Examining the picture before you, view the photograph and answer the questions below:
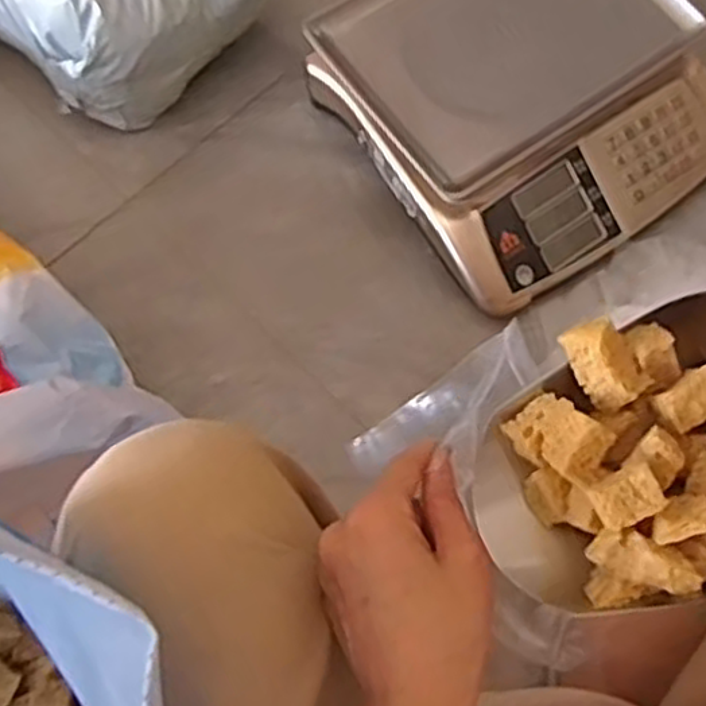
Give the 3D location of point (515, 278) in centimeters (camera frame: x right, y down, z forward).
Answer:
(15.7, -7.2, 86.6)

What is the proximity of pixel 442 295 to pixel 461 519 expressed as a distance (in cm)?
53.5

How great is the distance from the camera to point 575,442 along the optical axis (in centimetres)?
34.4

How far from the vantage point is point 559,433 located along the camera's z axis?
0.35 metres

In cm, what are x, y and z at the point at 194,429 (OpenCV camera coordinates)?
(-7.1, 3.5, 40.8)

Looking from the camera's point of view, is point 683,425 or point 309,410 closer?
point 683,425

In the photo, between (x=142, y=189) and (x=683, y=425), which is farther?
(x=142, y=189)

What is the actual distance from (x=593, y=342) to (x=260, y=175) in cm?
66.4

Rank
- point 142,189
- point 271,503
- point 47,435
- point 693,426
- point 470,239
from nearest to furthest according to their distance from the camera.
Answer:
1. point 693,426
2. point 271,503
3. point 47,435
4. point 470,239
5. point 142,189

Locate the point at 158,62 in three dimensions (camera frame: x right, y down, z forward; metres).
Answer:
(-0.187, -0.280, 0.910)

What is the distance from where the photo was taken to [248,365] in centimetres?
88.6

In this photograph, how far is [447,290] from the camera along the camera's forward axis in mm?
901

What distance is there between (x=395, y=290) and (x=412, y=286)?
1.8 centimetres

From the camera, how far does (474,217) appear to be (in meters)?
0.85

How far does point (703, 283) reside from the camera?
0.88 m

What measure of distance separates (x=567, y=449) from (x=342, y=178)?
65.3 cm

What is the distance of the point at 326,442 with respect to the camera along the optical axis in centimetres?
86.5

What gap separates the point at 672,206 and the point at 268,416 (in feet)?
1.51

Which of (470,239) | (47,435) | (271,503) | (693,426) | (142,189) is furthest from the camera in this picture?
(142,189)

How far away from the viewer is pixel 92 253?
95.0cm

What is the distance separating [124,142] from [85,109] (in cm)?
4.9

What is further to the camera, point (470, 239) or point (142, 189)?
point (142, 189)

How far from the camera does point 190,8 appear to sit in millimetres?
895
